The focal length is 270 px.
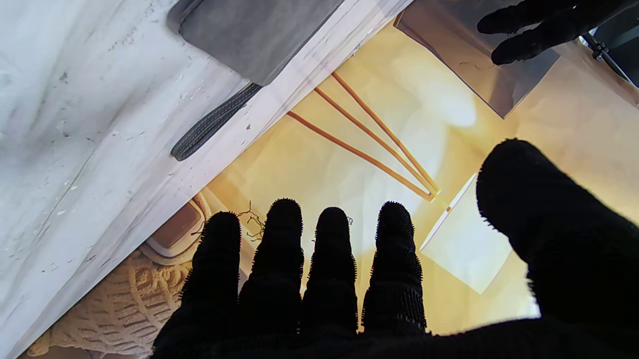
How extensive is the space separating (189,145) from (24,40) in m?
0.198

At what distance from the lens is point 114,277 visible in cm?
46.8

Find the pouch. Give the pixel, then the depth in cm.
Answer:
(254, 34), 22.4 cm

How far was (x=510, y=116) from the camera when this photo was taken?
70.0cm

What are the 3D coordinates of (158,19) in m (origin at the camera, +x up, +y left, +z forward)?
(0.089, 0.088, 0.150)

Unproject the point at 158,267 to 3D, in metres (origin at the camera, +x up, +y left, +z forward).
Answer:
(-0.156, 0.281, 0.479)

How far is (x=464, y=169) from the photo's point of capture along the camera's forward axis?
2.044 feet

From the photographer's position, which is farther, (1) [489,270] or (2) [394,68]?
(2) [394,68]

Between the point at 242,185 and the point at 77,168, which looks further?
the point at 242,185

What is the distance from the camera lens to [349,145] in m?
0.591

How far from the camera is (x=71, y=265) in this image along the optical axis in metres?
0.316

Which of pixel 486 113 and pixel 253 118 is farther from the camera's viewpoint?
pixel 486 113

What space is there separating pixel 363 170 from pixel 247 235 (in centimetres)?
26.7

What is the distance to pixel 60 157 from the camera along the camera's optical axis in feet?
0.564

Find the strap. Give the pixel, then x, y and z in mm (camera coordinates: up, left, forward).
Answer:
[214, 120], at (65, 115, 303)

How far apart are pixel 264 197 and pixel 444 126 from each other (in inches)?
17.67

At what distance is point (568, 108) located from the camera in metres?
0.746

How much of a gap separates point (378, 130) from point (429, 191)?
6.81 inches

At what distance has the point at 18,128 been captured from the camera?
0.134 meters
